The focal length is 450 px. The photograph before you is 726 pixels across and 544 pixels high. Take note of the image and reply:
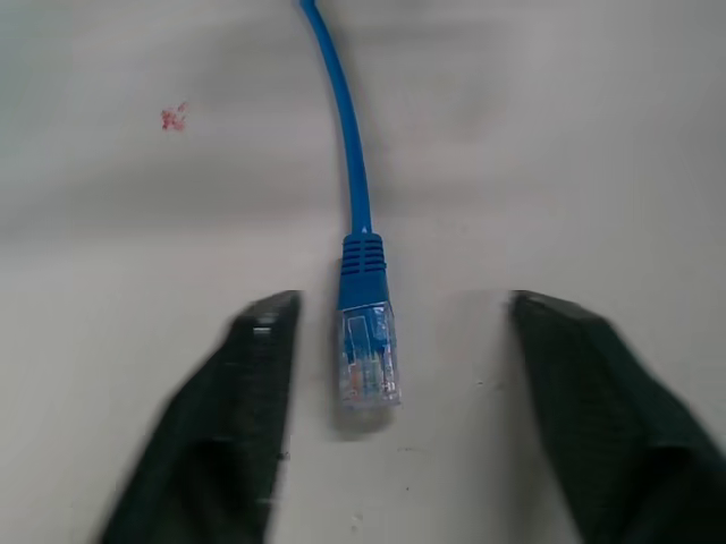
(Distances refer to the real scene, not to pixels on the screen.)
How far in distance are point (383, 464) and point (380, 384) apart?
0.017m

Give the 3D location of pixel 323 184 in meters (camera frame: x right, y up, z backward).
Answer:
(-0.011, 0.024, -0.120)

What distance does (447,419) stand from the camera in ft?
0.309

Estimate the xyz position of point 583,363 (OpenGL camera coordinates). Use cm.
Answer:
(3.6, -1.5, -7.3)

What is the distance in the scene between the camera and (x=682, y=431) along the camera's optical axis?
0.062 metres

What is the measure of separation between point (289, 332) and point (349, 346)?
0.014 metres

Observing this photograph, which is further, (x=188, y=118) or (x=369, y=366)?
(x=188, y=118)

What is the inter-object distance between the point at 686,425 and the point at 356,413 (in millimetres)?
58

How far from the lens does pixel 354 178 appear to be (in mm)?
116

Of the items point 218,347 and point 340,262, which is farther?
point 340,262

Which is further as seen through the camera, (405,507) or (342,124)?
(342,124)

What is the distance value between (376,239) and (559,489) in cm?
6.2

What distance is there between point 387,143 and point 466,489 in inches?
3.43

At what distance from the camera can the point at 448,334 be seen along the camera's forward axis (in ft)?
0.334

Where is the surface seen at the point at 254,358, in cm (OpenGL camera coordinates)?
(-1.8, -1.4, -7.4)

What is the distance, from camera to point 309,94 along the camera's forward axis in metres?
0.133

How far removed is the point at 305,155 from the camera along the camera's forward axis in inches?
4.90

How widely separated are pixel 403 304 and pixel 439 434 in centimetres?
3.0

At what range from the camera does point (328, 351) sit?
0.102m

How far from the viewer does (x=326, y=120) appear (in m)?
0.129

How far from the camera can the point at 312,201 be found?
0.389ft
